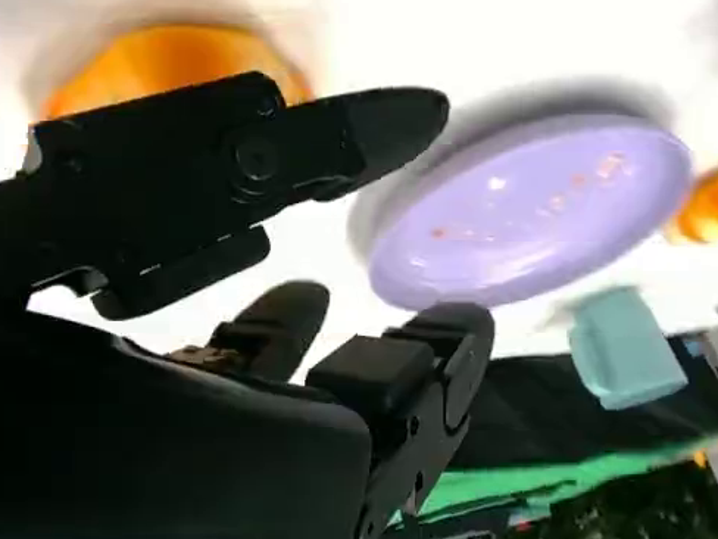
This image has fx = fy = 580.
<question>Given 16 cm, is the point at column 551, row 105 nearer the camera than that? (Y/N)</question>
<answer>N</answer>
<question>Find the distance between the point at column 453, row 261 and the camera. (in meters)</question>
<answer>The point at column 453, row 261 sits about 0.383 m away.</answer>
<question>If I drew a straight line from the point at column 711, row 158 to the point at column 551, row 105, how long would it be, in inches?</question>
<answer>I get 6.1 in.</answer>
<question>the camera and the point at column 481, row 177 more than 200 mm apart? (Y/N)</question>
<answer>Y</answer>
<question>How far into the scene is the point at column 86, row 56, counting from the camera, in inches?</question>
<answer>The depth is 7.7 in.</answer>
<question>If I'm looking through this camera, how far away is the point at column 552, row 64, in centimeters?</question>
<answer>Its depth is about 25.0 cm.</answer>
